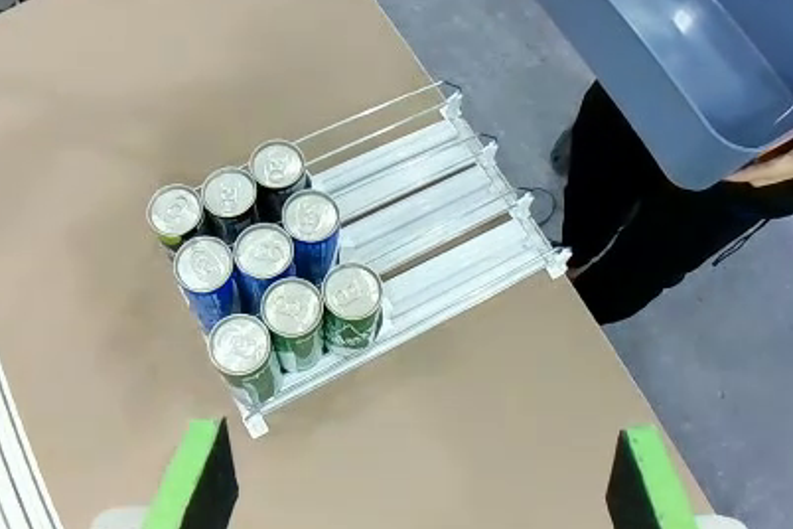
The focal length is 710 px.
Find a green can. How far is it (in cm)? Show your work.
Pixel: (352, 289)
Endpoints: (324, 309), (381, 309)
Span in the image = 381 - 324 = 57 px
Actual span ≈ 4.8 cm
Depth = focal length * actual span / span in the image = 710 * 4.8 / 57 = 59.8 cm
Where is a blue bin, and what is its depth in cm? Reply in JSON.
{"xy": [683, 18], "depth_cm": 66.4}
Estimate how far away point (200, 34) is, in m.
0.859
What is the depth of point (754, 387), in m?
1.712
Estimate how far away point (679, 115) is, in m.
0.541
